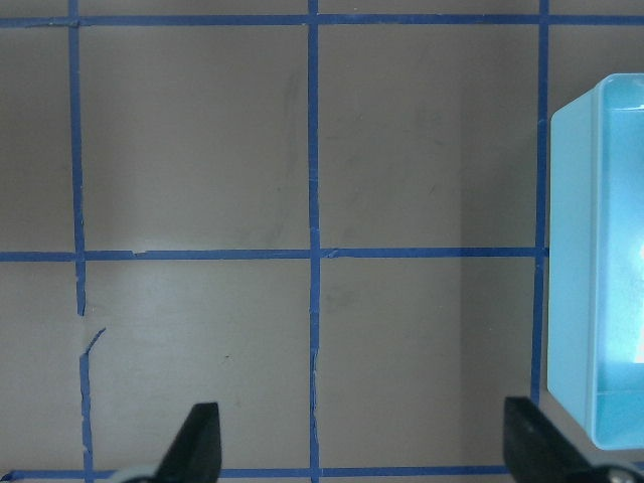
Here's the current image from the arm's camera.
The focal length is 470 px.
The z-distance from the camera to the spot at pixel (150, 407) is 498 millimetres.
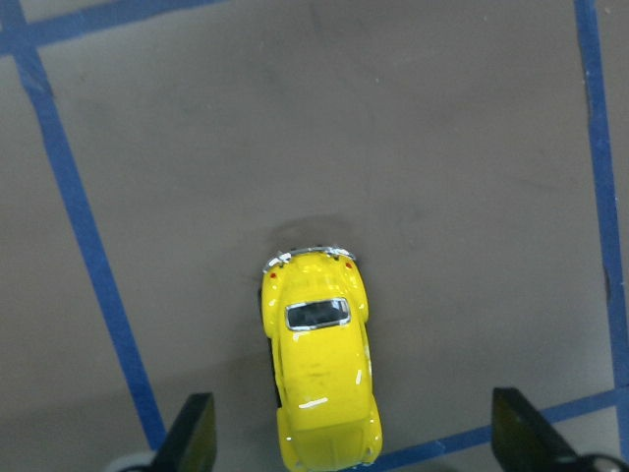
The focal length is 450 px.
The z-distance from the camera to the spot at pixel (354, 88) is 198 millimetres.
